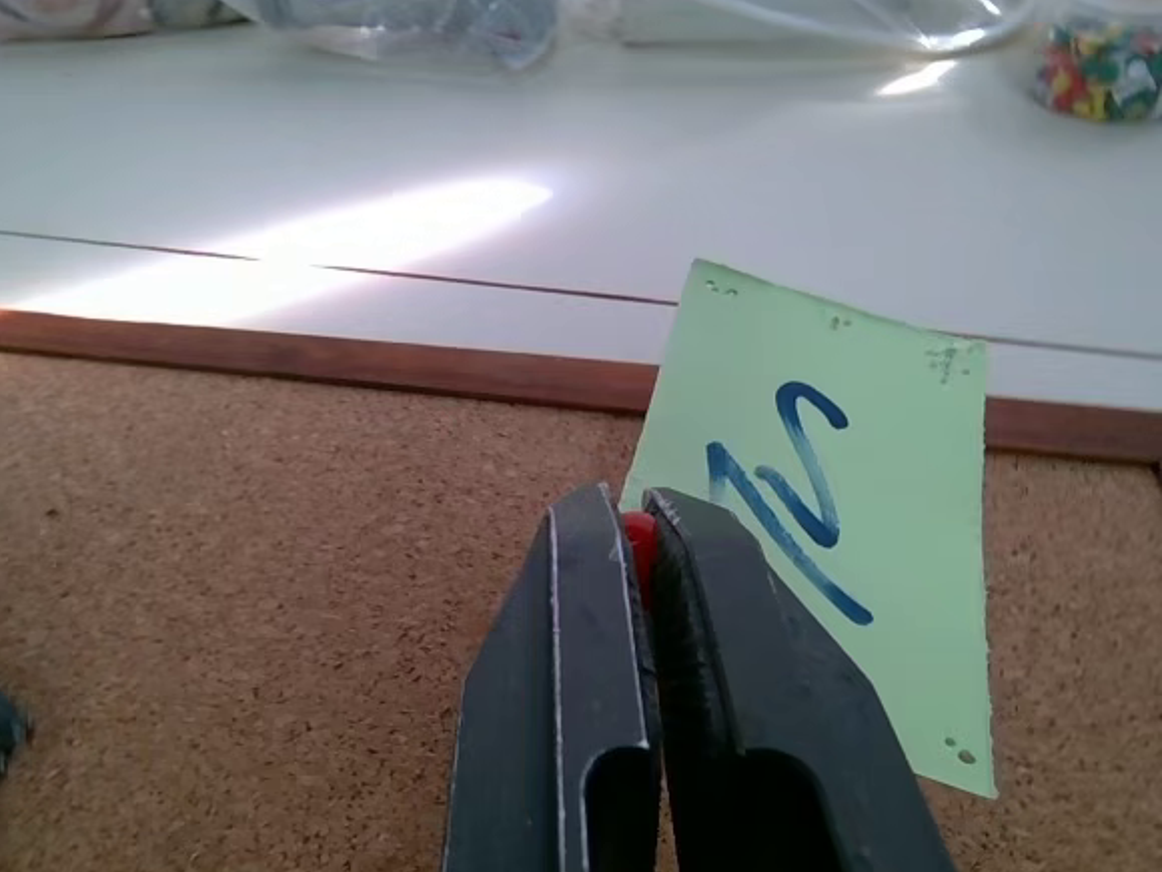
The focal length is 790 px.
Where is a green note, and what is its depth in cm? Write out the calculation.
Position in the image: (834, 512)
Endpoints: (633, 466), (983, 569)
Size in pixels = sqrt((983 - 633)**2 + (569 - 466)**2) = 365 px
Real size ~ 7.2 cm
Distance = focal length * real size / size in pixels = 790 * 7.2 / 365 = 15.6 cm
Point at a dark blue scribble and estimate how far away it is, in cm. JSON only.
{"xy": [732, 472], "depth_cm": 14.9}
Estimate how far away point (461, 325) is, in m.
0.240
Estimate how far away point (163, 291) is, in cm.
26.8
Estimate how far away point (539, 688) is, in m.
0.065
